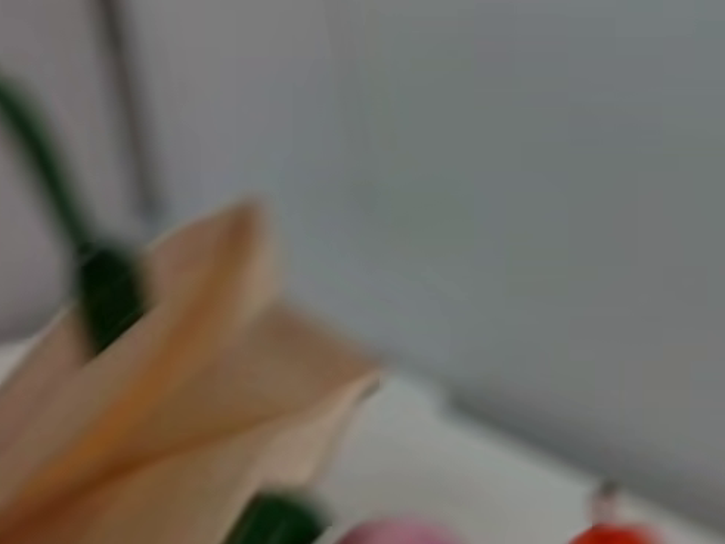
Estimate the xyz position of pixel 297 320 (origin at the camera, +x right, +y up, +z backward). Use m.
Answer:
(-0.032, -0.023, -0.439)

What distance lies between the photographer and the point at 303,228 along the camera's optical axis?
2.593 feet

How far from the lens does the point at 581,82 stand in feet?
1.565

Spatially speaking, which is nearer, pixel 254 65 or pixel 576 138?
pixel 576 138

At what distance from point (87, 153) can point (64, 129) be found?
3.2 centimetres

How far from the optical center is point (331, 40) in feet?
2.217

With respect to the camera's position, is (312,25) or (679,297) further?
(312,25)

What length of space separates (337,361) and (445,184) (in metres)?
0.214

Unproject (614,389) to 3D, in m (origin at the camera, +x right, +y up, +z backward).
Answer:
(0.147, -0.068, -0.521)

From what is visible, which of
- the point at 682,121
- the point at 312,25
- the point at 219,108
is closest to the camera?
the point at 682,121

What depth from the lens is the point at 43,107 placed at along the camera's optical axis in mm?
879

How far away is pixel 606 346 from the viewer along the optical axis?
0.517 m

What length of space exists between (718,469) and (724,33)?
0.225 meters

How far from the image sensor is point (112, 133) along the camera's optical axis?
0.927 meters

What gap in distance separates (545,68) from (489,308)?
0.175m

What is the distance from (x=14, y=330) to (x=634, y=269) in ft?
2.132

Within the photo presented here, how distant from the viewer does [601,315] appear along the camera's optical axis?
51.3 cm

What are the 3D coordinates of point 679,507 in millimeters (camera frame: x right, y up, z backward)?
(174, -129, -494)

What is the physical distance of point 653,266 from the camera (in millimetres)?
470

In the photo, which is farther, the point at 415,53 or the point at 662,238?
the point at 415,53

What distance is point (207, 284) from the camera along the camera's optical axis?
41.2cm

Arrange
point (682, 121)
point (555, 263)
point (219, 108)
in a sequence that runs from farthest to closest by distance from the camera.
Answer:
point (219, 108) > point (555, 263) > point (682, 121)

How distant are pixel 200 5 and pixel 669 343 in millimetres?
544
